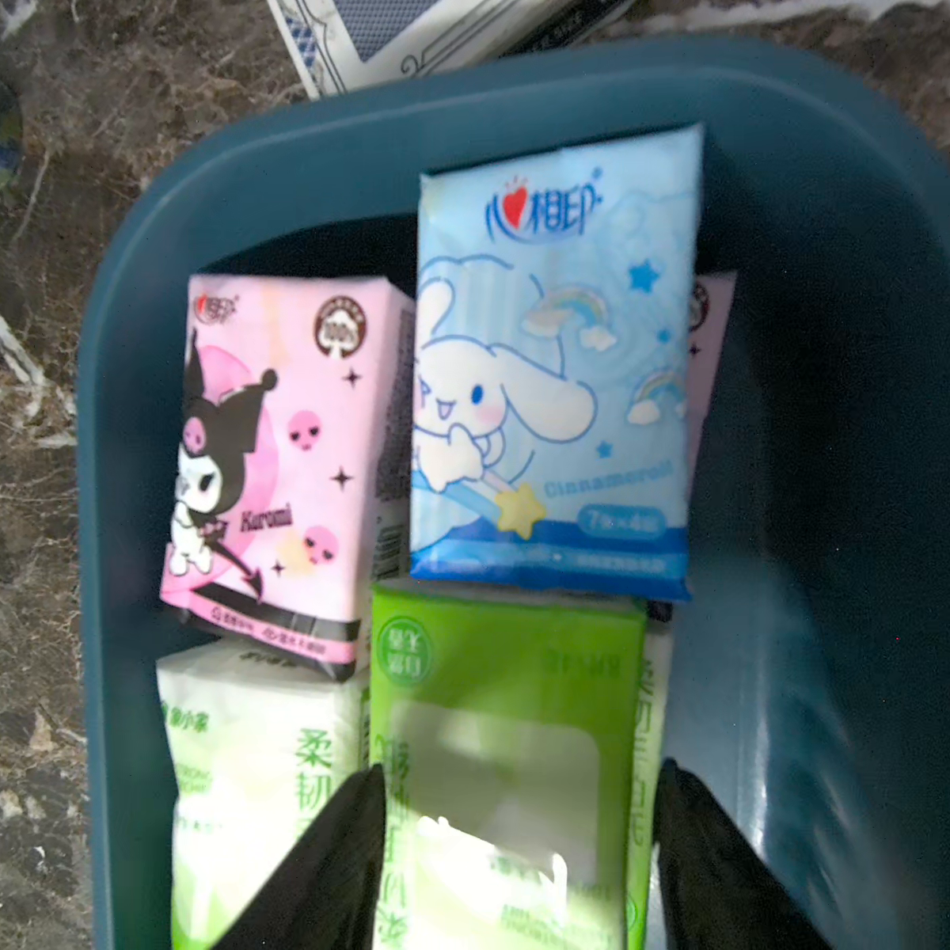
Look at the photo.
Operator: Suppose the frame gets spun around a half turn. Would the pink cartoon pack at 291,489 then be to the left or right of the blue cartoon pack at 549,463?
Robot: right
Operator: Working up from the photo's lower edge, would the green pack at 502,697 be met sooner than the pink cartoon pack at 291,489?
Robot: yes
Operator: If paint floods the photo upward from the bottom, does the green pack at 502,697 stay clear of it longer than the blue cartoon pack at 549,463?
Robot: no
